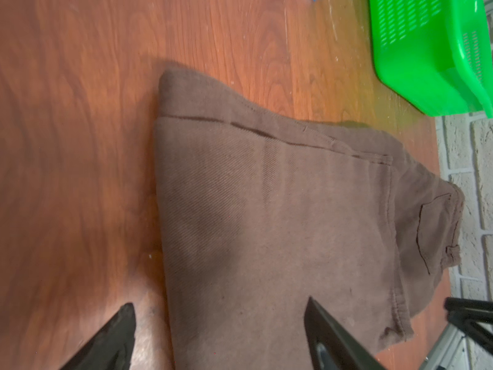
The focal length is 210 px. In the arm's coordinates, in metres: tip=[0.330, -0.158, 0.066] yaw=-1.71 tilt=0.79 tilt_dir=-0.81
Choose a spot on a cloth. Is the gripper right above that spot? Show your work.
Cloth: at (299, 210)
Spot straight below the gripper: (187, 290)
Error right in the image: about 0.103 m
Error up in the image: about 0.047 m
Image right, in the arm's axes = (cos(yaw), sin(yaw)) = (cos(-1.71), sin(-1.71)) = (-0.139, -0.990)
Image up, in the arm's axes = (-sin(yaw), cos(yaw)) = (0.990, -0.139)
Move = error right * image right + error up * image up = 0.103 * (-0.139, -0.990) + 0.047 * (0.990, -0.139) = (0.032, -0.109) m
Target = tip + move = (0.330, -0.158) + (0.032, -0.109) = (0.362, -0.267) m
Distance to move = sqrt(0.032^2 + (-0.109)^2) = 0.114 m
Lined up (within 0.02 m)? 0.114 >= 0.02, so no
